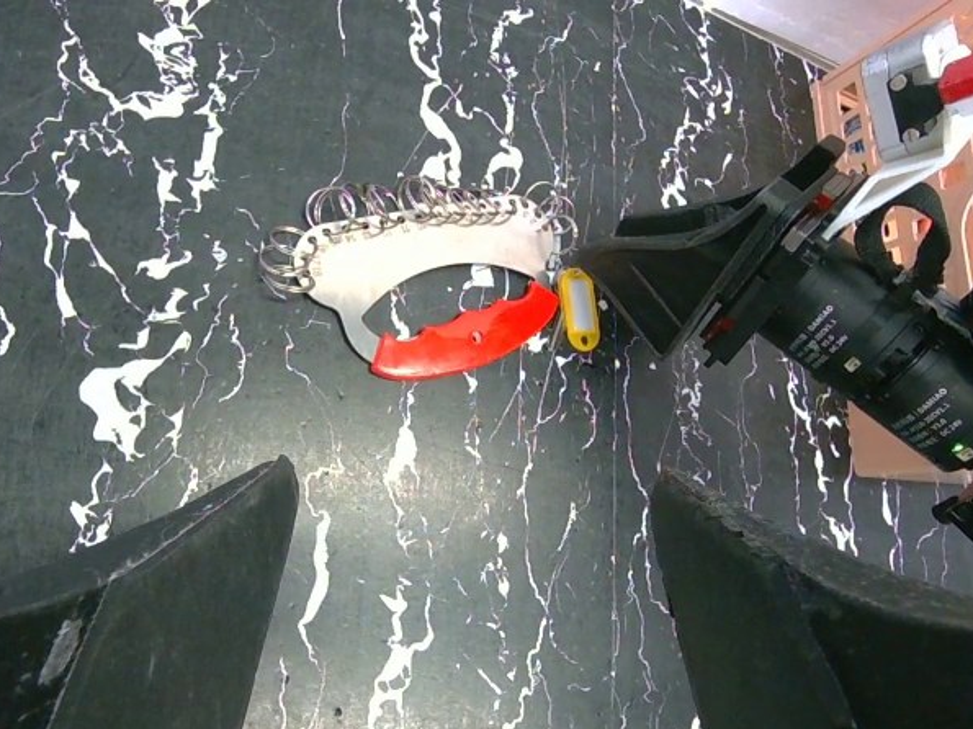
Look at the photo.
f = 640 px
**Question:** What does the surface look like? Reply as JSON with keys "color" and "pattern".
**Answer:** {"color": "black", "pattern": "white marble-like veins"}

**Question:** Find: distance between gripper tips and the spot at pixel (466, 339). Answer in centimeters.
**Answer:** Approximately 18.9 centimetres

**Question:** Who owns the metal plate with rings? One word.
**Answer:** Unknown

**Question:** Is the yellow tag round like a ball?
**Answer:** No, the yellow tag is flat and oblong.

